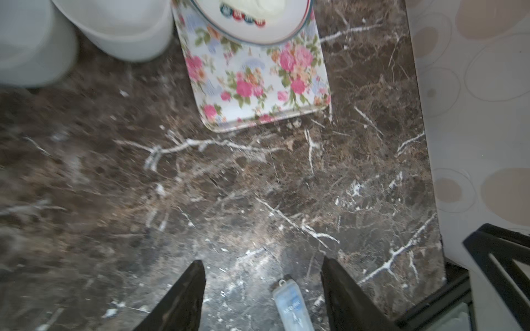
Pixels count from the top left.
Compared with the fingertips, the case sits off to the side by 0.046 meters right.
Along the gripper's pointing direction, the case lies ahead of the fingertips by 0.098 meters.
